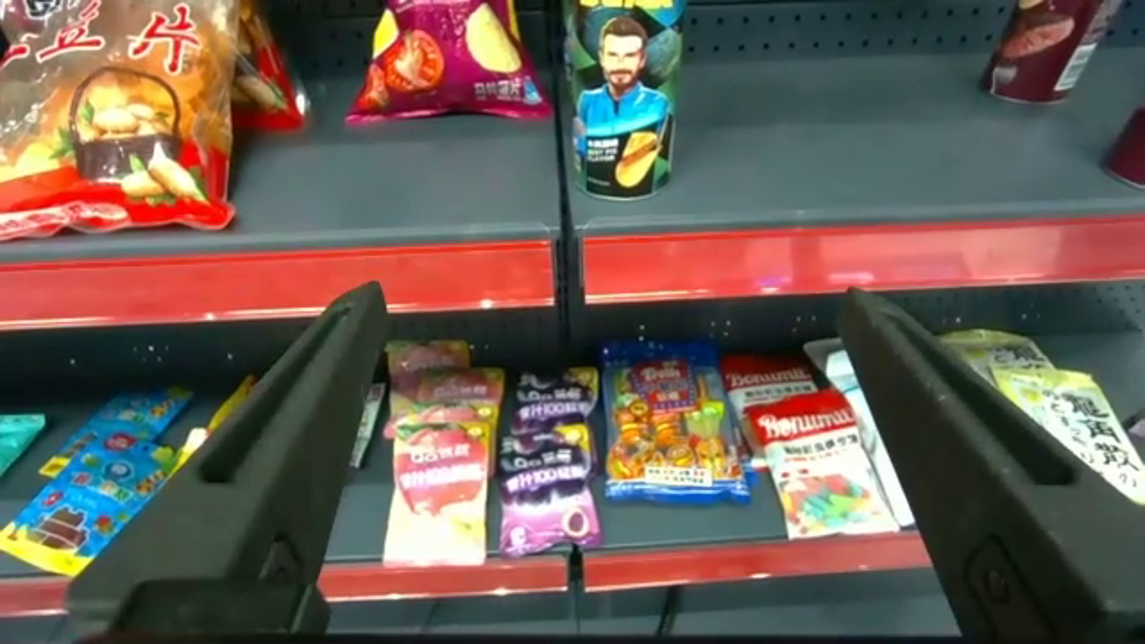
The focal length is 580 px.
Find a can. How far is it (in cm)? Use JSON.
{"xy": [621, 33], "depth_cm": 31.1}
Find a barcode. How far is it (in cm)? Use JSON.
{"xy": [1079, 59], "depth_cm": 46.0}
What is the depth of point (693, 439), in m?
0.69
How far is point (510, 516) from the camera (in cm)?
64.4
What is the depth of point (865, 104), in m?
0.48
